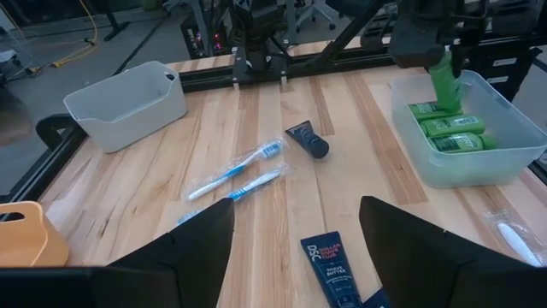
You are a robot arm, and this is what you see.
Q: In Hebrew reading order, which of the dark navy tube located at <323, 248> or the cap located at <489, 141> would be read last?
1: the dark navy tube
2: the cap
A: 1
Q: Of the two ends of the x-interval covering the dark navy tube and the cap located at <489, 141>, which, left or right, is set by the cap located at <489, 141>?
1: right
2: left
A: 1
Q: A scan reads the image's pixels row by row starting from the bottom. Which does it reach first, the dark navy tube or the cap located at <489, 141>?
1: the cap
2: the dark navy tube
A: 2
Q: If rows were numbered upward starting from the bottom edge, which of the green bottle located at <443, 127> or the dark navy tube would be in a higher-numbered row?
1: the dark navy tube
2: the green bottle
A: 2
